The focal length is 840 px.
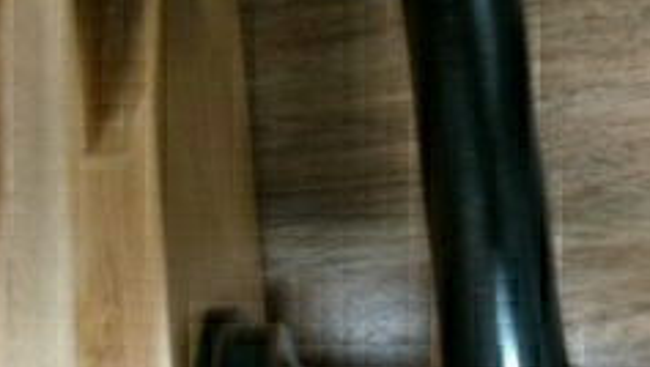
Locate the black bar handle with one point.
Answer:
(492, 225)

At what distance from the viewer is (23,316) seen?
0.710 feet

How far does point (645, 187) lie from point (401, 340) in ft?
0.24

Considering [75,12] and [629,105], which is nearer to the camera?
[75,12]

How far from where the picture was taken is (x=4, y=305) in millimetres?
217

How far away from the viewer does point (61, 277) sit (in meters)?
0.22

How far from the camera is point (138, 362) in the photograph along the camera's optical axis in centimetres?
13.0

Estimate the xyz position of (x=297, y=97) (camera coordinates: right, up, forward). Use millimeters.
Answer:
(-7, 22, 217)

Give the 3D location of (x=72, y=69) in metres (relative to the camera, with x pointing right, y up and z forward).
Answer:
(-0.038, 0.017, 0.137)

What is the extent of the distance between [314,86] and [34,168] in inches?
2.82

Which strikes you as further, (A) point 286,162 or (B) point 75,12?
(A) point 286,162

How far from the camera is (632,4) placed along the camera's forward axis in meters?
0.21

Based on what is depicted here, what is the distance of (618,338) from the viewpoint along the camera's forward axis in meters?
0.20

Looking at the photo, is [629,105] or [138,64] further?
[629,105]

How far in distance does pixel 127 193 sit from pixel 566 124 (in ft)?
0.39

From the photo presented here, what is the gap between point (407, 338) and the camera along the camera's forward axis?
20.6 centimetres

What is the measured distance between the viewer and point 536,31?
214 mm

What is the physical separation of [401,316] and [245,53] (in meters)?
0.08
